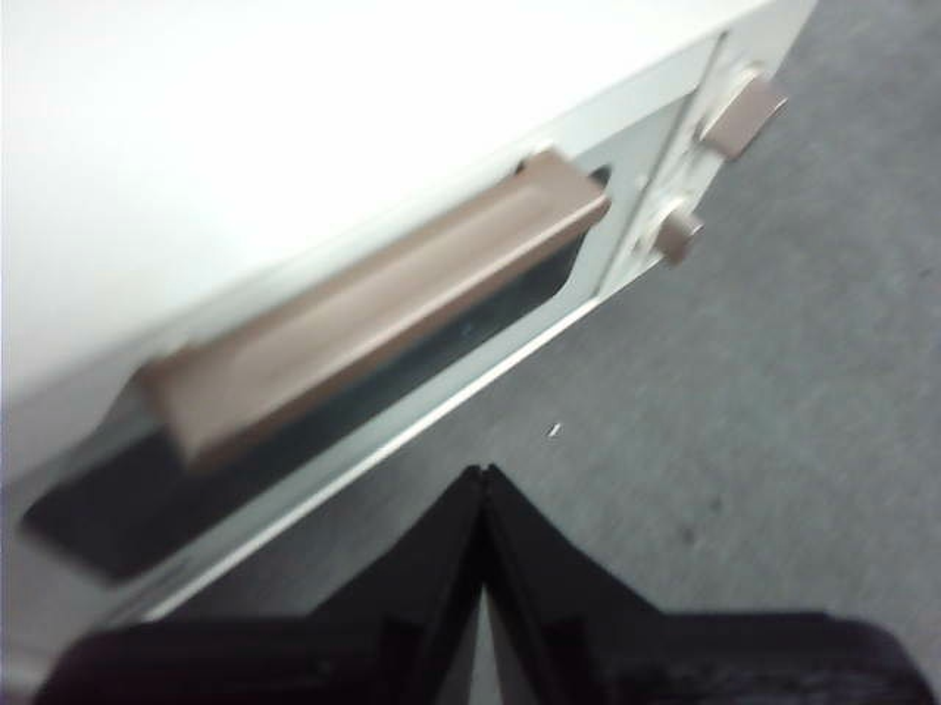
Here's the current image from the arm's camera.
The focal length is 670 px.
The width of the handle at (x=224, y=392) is 27 millimetres.
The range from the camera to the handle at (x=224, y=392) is 158 millimetres.
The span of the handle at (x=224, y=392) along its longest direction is 135 millimetres.
